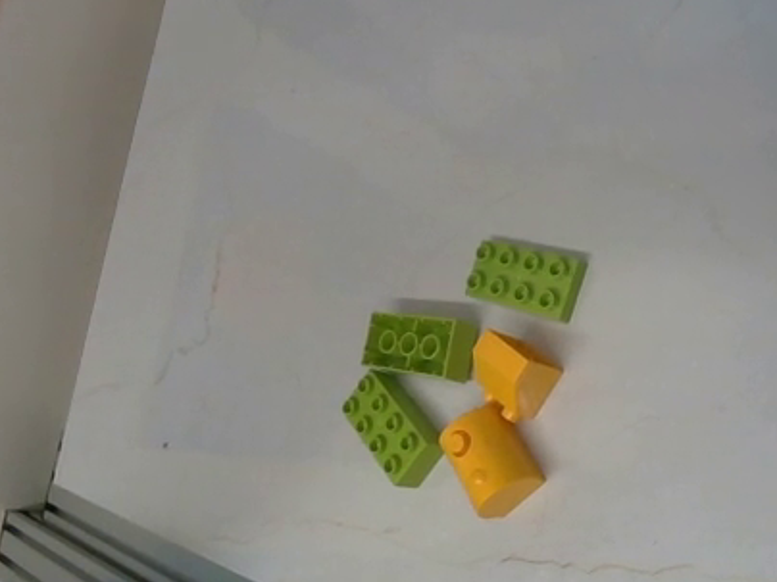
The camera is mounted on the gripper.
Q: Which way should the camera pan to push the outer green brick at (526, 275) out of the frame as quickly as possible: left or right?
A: left
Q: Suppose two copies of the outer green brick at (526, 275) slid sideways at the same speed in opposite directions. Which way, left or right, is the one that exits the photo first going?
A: right
